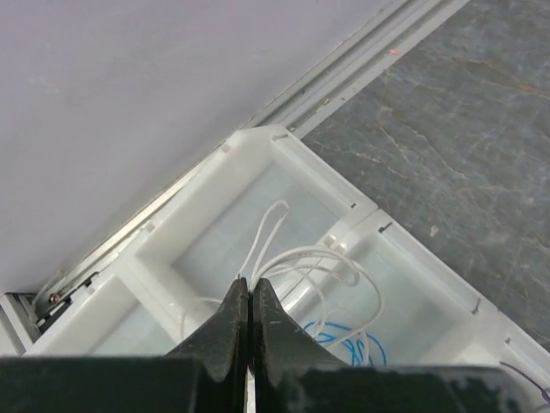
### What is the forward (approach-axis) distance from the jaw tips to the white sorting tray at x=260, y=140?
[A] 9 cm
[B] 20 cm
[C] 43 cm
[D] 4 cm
[B] 20 cm

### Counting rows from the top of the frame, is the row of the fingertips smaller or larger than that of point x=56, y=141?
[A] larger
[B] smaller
[A] larger

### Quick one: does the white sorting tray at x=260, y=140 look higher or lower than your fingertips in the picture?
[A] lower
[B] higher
[B] higher

